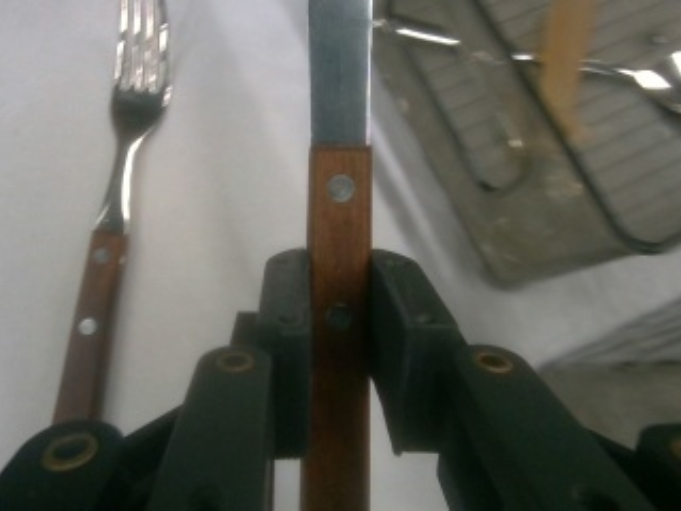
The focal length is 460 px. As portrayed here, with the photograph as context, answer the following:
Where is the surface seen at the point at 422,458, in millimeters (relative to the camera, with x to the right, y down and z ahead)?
(30, 77, 177)

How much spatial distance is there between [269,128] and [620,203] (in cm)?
15.5

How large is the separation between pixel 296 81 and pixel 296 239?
0.07m

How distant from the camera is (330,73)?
8.5 cm

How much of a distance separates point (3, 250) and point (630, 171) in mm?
267

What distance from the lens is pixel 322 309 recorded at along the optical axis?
86mm

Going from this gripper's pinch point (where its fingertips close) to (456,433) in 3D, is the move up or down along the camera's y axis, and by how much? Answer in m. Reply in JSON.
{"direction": "down", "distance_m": 0.019}

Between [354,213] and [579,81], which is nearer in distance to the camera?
[354,213]

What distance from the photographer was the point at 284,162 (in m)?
0.20

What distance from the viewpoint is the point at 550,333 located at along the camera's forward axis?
196mm

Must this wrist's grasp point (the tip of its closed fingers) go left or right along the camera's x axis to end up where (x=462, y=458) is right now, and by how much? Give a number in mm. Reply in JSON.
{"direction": "right", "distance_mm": 19}

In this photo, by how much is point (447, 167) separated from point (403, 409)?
131 millimetres

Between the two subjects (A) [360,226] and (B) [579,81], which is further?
(B) [579,81]

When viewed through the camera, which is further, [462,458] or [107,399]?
[107,399]

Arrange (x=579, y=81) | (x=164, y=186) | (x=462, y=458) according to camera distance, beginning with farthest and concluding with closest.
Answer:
(x=579, y=81)
(x=164, y=186)
(x=462, y=458)

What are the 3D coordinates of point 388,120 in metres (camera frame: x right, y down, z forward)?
(0.021, -0.060, 0.207)

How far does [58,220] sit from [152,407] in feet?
0.28

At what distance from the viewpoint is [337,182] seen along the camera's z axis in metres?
0.08

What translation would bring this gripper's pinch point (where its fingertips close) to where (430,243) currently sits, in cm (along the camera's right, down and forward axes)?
(3.9, -1.1, 8.4)

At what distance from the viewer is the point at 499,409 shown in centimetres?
6.0

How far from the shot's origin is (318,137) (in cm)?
8.5

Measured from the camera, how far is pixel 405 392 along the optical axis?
72 millimetres

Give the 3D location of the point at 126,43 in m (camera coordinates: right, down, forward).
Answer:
(-0.096, -0.095, 0.199)

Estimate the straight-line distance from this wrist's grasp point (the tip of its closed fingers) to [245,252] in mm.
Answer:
82

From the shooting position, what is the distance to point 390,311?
78mm

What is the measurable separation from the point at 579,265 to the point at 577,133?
96mm

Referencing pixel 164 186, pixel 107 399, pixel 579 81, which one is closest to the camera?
pixel 107 399
